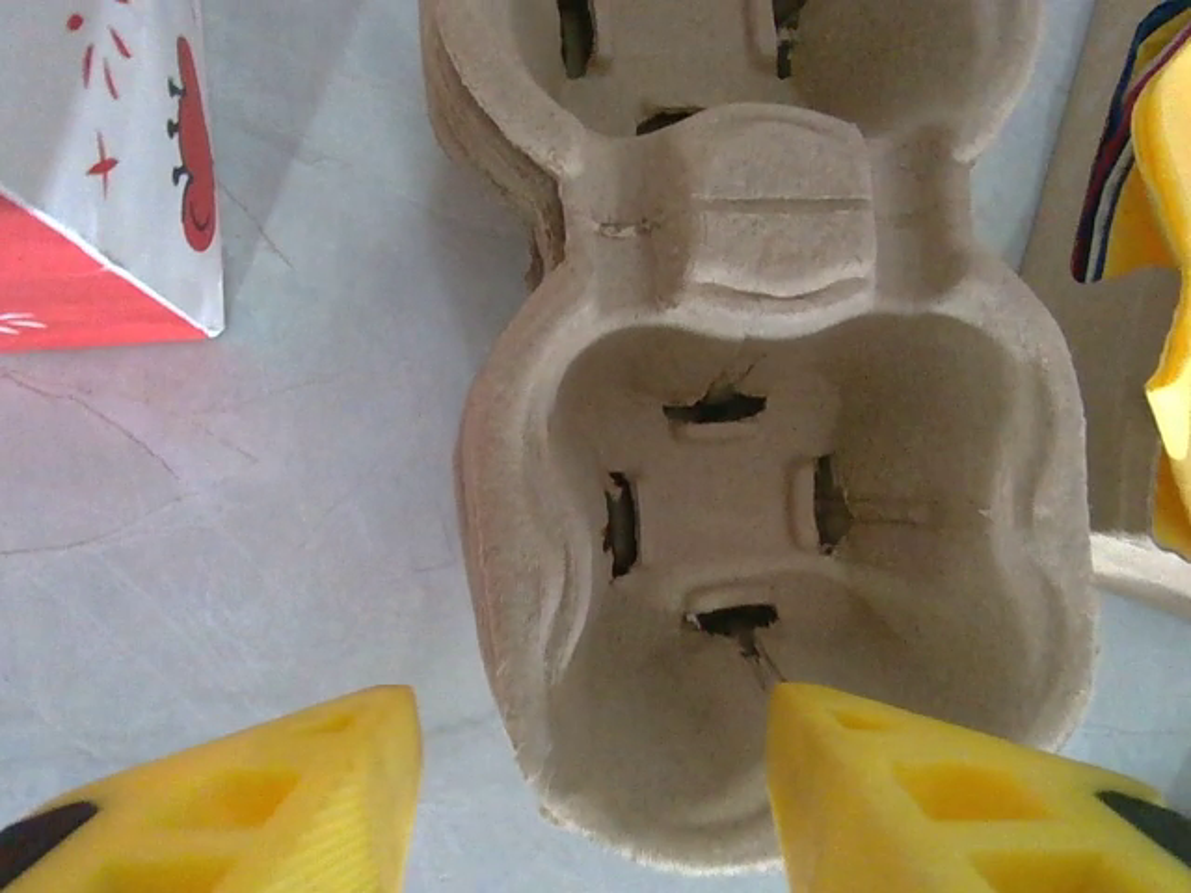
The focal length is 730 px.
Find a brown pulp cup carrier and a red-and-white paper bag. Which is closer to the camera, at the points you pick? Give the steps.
Brown pulp cup carrier: pixel (767, 395), depth ~ 16.0 cm
Red-and-white paper bag: pixel (108, 222), depth ~ 10.7 cm
Comparison: 10.7 < 16.0
Closer: red-and-white paper bag
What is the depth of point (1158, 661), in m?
0.219
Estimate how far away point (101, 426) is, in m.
0.161
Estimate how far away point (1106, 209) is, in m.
0.185
